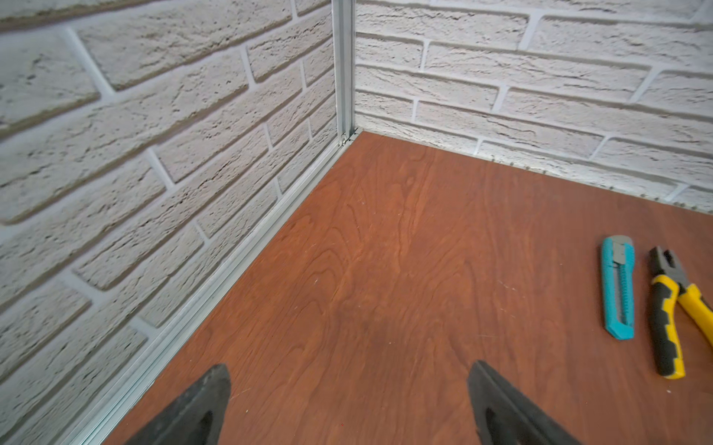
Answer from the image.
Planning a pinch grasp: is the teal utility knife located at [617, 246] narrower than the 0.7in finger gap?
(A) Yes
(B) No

B

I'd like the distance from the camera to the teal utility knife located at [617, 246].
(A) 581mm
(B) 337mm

B

